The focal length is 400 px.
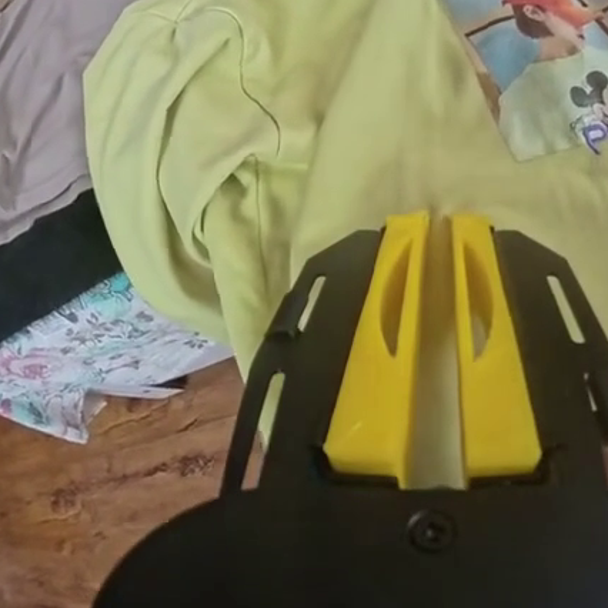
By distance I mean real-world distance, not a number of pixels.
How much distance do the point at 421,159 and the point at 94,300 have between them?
342 millimetres

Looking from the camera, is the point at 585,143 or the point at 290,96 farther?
the point at 290,96

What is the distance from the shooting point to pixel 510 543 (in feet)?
0.154

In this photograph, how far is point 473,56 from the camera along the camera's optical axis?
0.224 m

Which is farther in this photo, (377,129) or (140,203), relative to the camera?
(140,203)

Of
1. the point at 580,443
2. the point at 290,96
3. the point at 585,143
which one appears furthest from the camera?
the point at 290,96

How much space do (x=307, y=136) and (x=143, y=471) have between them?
1046mm

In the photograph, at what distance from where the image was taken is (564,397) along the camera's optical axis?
0.063m

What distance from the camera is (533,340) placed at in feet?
0.239

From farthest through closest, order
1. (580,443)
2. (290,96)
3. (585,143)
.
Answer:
(290,96) → (585,143) → (580,443)

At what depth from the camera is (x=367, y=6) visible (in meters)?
0.262

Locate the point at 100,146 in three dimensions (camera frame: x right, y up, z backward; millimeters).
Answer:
(-164, 108, -287)

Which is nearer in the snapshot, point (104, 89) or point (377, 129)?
point (377, 129)

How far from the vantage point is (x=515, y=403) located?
0.066 meters

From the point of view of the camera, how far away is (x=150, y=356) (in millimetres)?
569

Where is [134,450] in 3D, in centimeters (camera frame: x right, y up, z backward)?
(-46.3, -38.9, -104.3)

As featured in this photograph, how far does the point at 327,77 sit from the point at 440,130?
10.2cm

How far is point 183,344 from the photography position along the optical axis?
1.894ft

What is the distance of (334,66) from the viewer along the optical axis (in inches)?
10.47

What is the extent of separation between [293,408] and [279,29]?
1.089ft

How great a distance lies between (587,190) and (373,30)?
186mm

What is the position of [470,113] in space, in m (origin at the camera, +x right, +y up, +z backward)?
(0.099, 0.118, -0.214)

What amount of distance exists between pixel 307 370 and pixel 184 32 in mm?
307
